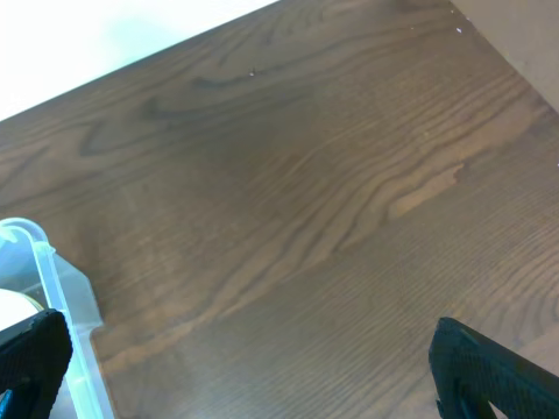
The approach depth from the fingertips to the container at (x=4, y=257) is about 20.3 centimeters.
Laterally, the container at (x=4, y=257) lies away from the gripper tips by 20.9 centimeters to the left.
